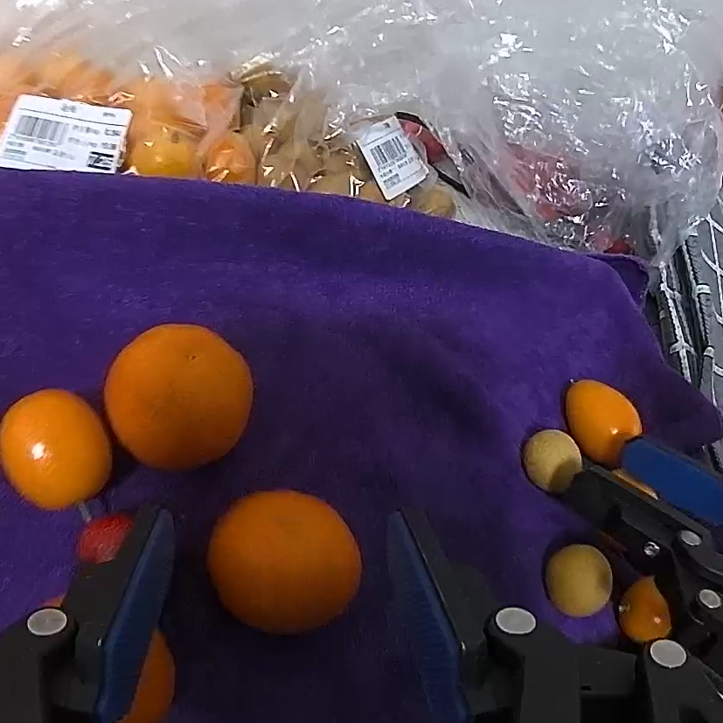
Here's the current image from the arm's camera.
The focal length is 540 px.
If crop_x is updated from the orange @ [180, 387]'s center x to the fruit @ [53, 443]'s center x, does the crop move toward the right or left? Left
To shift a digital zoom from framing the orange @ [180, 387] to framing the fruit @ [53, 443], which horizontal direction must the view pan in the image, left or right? Left
